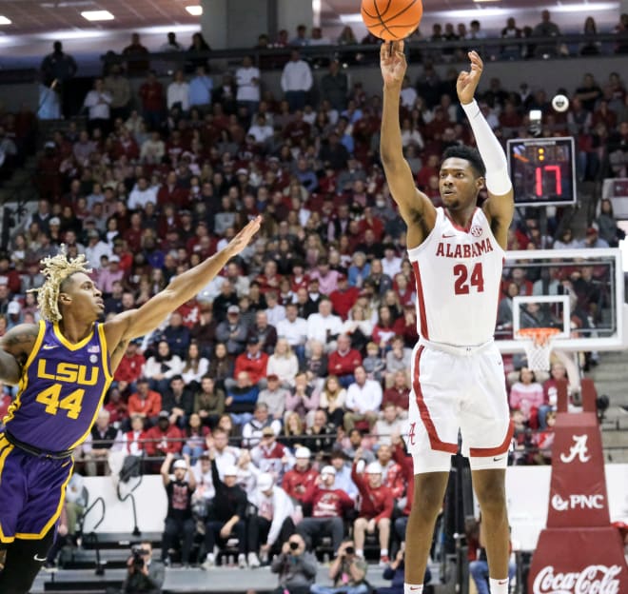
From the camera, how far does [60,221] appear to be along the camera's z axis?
67.6 ft

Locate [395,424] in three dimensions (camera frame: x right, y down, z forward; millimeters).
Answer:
(993, 1551, 15000)

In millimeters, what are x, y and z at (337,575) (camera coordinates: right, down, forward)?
(254, 3030, 13375)

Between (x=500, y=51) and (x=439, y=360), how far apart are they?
1804cm

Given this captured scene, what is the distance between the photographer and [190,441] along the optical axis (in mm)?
15289

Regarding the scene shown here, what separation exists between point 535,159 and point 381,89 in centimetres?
1066

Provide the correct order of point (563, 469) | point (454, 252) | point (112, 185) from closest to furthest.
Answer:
point (454, 252), point (563, 469), point (112, 185)

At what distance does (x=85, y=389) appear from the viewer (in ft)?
22.0

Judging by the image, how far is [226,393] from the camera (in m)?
16.5

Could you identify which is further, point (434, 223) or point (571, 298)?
point (571, 298)

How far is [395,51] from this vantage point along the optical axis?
6344 mm

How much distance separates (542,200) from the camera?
13297 mm

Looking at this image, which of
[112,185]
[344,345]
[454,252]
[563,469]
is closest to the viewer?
[454,252]

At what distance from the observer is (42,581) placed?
1470 cm

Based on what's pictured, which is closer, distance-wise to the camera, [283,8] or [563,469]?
[563,469]

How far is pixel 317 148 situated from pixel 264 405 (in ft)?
23.5

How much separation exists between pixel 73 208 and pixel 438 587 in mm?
11046

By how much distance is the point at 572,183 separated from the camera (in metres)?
13.3

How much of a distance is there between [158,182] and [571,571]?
1184 centimetres

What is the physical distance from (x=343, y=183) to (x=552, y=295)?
7688 millimetres

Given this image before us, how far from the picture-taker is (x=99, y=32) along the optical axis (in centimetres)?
2994

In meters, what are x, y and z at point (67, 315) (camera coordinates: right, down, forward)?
(-1.37, 0.10, 6.82)
